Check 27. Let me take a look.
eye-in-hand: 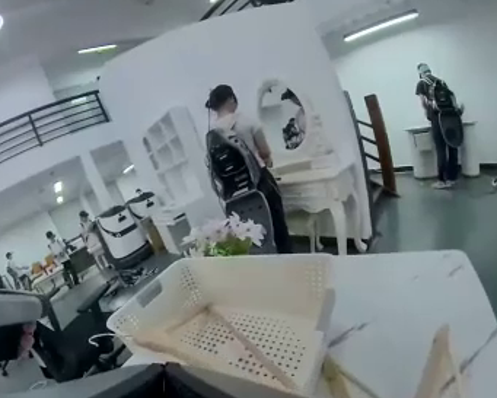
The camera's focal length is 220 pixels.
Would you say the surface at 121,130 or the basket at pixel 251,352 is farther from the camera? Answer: The surface at 121,130, it's more distant.
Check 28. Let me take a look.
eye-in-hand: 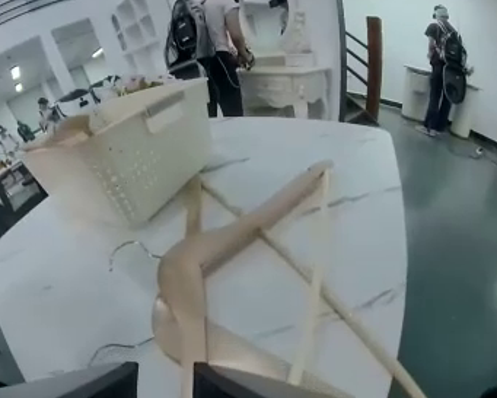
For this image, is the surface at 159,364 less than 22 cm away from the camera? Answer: yes
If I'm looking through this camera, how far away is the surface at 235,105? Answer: 150.2 cm from the camera.
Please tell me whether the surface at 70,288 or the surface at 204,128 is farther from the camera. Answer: The surface at 204,128, by depth.
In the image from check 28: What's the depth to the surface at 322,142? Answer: Its depth is about 46.3 cm.
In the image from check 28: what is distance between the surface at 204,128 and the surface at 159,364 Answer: It comes to 34.8 cm.
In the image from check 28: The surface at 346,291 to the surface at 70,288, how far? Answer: I get 31.4 cm.
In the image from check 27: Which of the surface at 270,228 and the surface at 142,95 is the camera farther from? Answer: The surface at 142,95 is deeper.
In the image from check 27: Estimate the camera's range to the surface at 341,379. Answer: I'd estimate 26.8 cm.
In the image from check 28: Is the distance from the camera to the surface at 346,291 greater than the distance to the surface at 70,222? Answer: no
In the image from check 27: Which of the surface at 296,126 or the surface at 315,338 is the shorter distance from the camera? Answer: The surface at 315,338, by the look of it.
